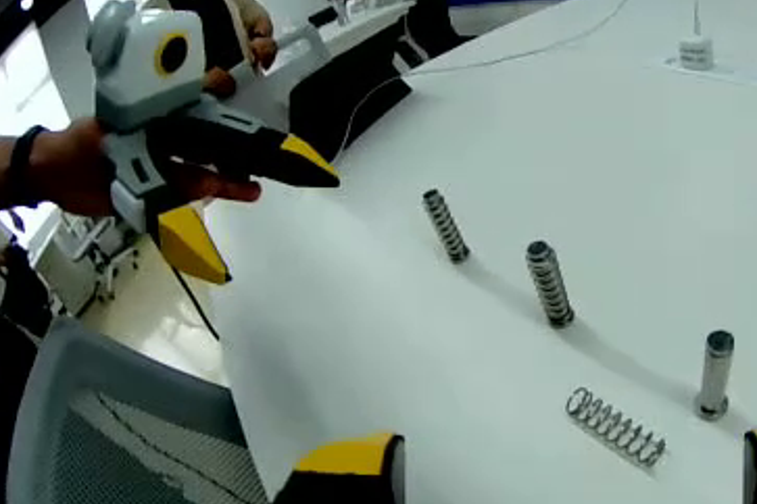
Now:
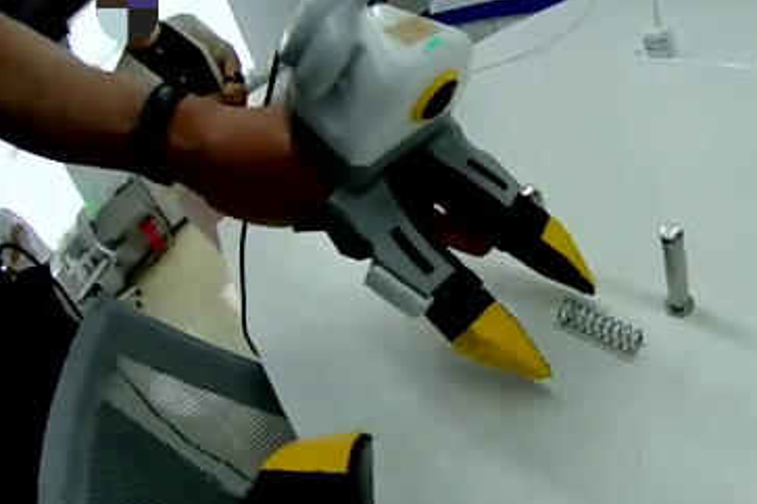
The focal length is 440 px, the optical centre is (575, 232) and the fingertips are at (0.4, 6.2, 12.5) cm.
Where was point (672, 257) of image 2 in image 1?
[716, 365]
